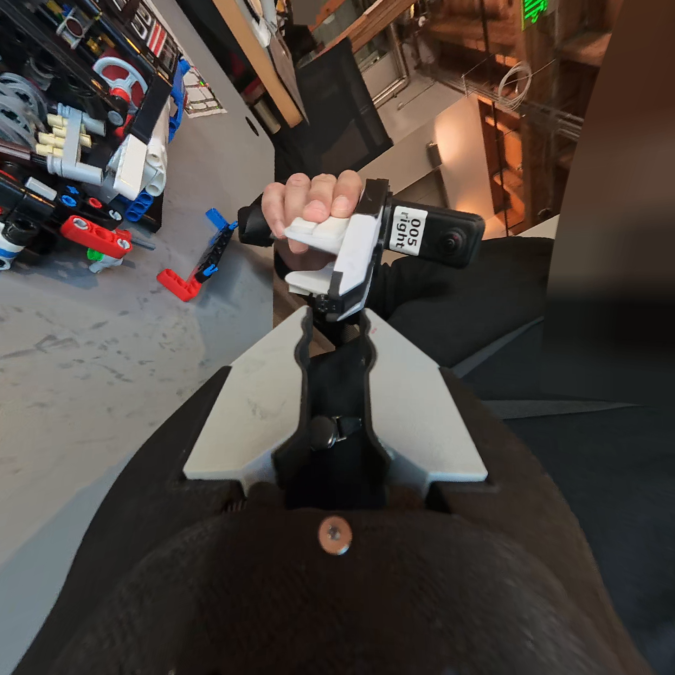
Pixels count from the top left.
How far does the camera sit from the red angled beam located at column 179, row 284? about 7.0 inches
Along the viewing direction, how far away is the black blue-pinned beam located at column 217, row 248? about 8.7 inches
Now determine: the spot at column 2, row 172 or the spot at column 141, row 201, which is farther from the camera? the spot at column 141, row 201
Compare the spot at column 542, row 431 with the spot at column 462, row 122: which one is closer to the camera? the spot at column 542, row 431
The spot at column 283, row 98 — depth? about 22.1 inches
